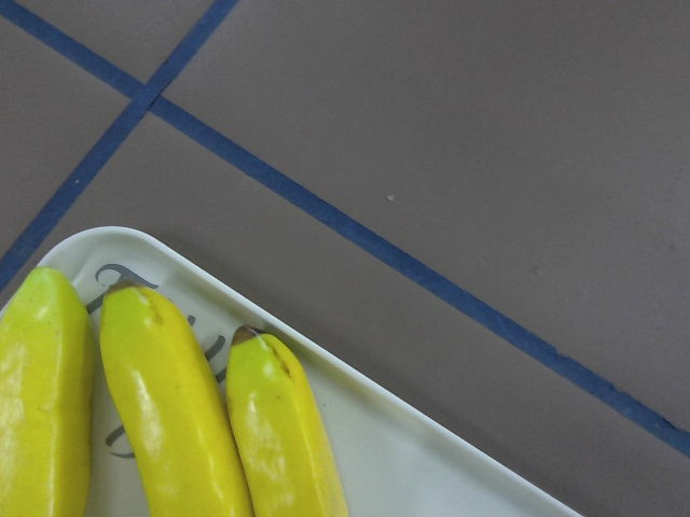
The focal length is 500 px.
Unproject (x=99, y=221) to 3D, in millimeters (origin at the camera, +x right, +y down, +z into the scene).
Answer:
(-114, -19, 233)

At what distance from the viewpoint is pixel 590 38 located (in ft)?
0.872

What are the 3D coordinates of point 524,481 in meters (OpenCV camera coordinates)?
(0.078, 0.096, 0.218)

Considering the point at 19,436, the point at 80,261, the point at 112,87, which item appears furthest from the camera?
the point at 112,87

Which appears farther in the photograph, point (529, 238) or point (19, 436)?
point (529, 238)

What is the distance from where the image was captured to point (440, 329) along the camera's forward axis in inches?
9.20

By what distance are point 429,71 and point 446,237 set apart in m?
0.087

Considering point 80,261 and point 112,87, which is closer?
point 80,261

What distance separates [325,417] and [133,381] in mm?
82

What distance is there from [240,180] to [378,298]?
87mm

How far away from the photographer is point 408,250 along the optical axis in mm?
239

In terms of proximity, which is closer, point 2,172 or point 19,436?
point 19,436

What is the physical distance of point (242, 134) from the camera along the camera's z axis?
0.802ft

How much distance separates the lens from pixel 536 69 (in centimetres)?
26.0

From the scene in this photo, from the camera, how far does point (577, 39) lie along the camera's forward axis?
265 mm

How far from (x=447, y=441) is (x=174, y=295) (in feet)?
0.454

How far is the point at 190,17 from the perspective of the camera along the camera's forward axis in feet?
0.833

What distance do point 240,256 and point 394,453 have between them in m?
0.113

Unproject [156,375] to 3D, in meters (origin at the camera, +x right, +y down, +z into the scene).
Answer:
(-0.071, 0.043, 0.188)

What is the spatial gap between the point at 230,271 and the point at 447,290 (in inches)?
4.03

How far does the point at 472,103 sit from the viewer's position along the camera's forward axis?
0.255m

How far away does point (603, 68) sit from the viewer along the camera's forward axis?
0.263 metres

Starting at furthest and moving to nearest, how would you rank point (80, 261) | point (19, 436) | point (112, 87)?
point (112, 87)
point (80, 261)
point (19, 436)
